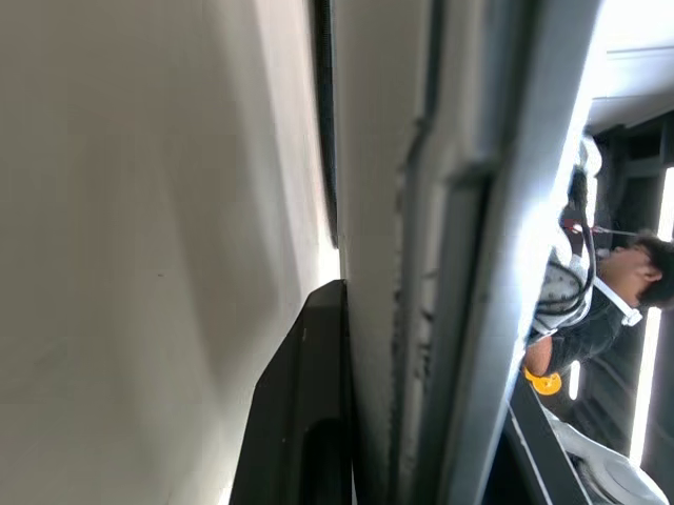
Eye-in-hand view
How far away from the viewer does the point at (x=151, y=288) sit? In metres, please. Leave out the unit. 0.080
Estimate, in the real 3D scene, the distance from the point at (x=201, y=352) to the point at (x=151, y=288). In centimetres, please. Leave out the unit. 2.1
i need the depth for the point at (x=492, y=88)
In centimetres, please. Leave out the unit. 4.0
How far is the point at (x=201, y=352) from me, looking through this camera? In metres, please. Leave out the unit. 0.094
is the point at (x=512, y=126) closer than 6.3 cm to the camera Yes
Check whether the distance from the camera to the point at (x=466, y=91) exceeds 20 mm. Yes
